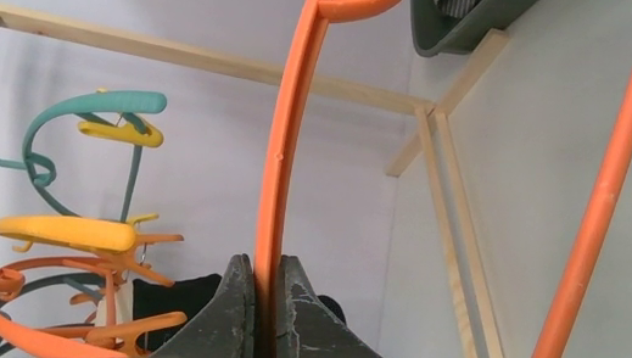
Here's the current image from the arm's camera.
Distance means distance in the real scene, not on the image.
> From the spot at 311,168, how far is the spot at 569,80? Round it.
In the real scene, the spot at 311,168 and the spot at 569,80 are separated by 0.37 m, point to point.
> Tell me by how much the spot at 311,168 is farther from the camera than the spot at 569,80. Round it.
How much farther the spot at 311,168 is than the spot at 569,80 from the camera: 0.26 m.
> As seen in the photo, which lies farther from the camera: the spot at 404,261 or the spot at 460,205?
Of the two, the spot at 404,261 and the spot at 460,205, the farther is the spot at 404,261.
